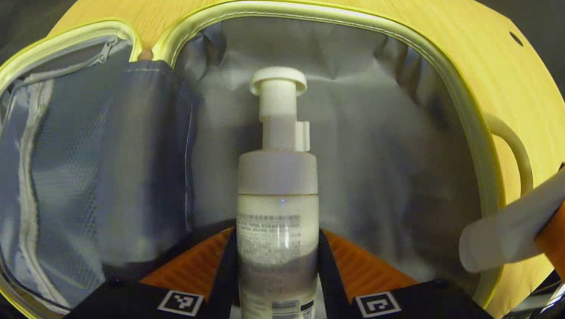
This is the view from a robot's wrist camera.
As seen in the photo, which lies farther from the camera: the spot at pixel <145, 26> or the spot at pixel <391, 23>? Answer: the spot at pixel <145, 26>
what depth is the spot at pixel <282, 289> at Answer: approx. 10.5 centimetres
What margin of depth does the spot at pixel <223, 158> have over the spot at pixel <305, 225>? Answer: approx. 5.2 centimetres
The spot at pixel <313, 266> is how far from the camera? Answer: approx. 11.3 centimetres
